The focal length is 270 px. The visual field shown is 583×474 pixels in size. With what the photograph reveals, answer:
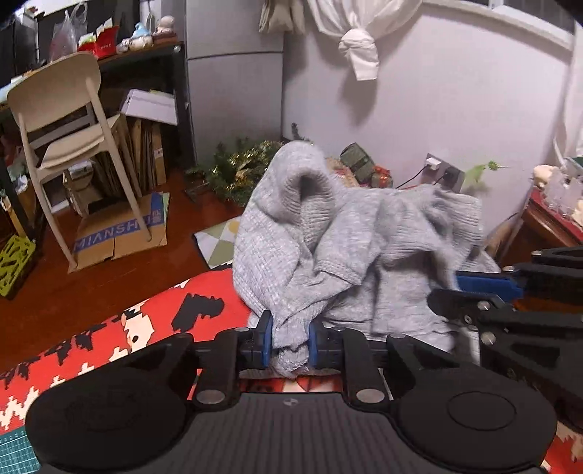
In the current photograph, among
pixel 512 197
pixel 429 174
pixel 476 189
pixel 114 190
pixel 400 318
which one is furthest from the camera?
pixel 114 190

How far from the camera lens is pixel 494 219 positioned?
75.4 centimetres

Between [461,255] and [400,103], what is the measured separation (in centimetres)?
95.7

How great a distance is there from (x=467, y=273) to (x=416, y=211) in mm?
58

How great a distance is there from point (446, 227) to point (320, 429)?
0.17 meters

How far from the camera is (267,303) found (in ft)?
0.51

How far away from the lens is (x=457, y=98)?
676 mm

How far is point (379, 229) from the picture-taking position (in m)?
0.17

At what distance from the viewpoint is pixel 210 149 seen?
1.23 meters

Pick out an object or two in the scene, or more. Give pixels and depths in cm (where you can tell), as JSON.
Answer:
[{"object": "red patterned cloth", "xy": [204, 302], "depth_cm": 20.2}, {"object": "flat cardboard box", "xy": [120, 233], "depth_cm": 98.5}, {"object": "sweater", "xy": [349, 248], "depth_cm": 16.4}, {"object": "white chair", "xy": [58, 94]}]

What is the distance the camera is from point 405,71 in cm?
77.7

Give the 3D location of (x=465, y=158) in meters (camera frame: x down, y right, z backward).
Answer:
(-0.332, 0.609, -0.768)

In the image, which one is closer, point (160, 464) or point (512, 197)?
point (160, 464)

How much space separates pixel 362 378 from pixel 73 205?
60.82 inches

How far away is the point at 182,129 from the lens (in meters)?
1.15

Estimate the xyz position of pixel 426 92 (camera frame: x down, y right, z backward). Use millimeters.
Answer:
(-577, 485, -759)

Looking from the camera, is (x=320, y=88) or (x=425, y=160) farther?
(x=320, y=88)

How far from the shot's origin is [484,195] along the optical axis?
756 millimetres
